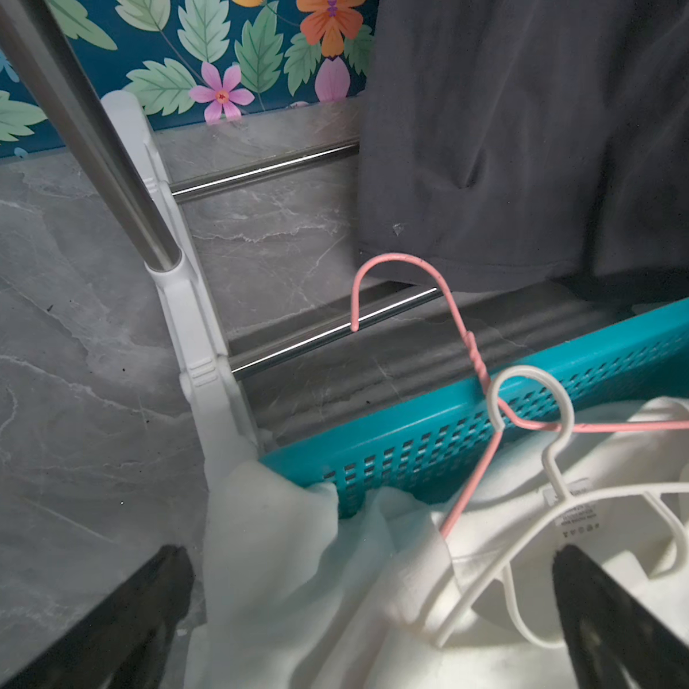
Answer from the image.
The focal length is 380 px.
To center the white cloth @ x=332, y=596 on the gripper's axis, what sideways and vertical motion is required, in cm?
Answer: left: 1.8 / down: 6.3
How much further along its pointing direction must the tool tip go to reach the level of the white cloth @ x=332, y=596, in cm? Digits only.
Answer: 3.2
